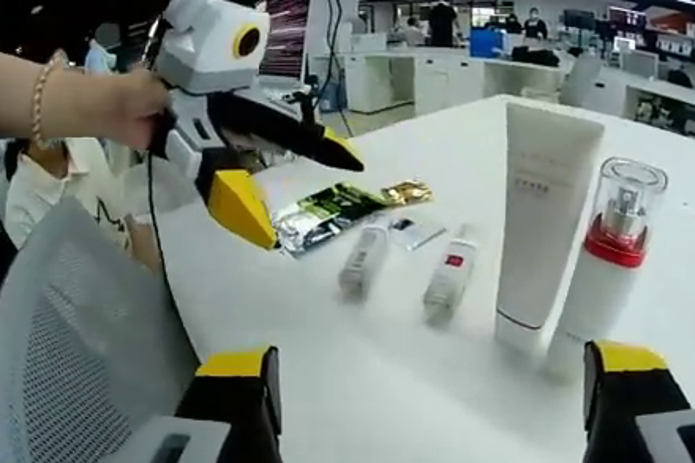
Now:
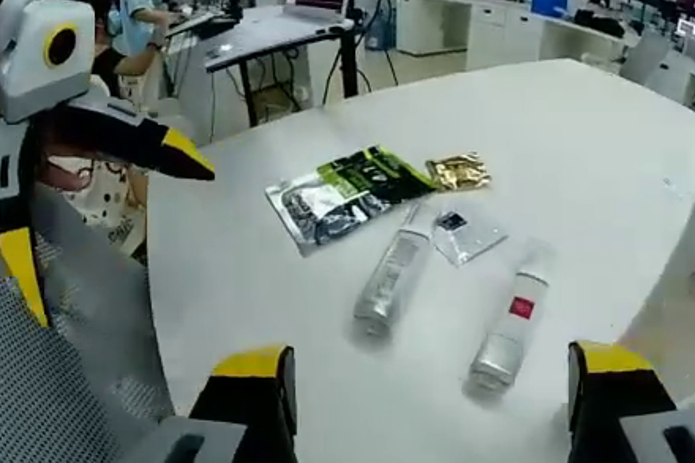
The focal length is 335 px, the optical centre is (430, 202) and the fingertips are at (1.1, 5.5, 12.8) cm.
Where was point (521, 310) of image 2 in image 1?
[454, 262]
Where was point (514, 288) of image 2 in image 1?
[449, 252]
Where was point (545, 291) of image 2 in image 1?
[475, 252]
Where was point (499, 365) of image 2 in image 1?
[440, 294]
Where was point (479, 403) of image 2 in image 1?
[433, 330]
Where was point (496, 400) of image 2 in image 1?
[446, 326]
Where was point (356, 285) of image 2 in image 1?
[334, 271]
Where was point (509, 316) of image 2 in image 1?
[445, 266]
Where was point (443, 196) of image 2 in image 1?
[395, 210]
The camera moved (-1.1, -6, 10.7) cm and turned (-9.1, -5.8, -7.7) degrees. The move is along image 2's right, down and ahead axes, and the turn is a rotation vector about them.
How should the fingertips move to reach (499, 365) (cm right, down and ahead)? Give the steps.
Same point in image 1: (440, 294)
Lens distortion: too large to triangulate
Depth ≈ 17.8 cm
Right of the camera ≈ 4.1 cm
Down from the camera ≈ 9.7 cm
From the fingertips = (right, down, depth) − fingertips = (4.1, 9.7, 17.8) − (1.1, 5.5, 12.8) = (3.0, 4.2, 5.0) cm
Is that point where the fingertips would close? no
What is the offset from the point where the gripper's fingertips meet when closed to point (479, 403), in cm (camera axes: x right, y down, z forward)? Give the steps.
Same point in image 1: (433, 330)
Lens distortion: too large to triangulate
Depth ≈ 18.4 cm
Right of the camera ≈ 3.1 cm
Down from the camera ≈ 12.8 cm
From the fingertips = (right, down, depth) − fingertips = (3.1, 12.8, 18.4) − (1.1, 5.5, 12.8) = (2.0, 7.3, 5.6) cm
Is that point where the fingertips would close? no
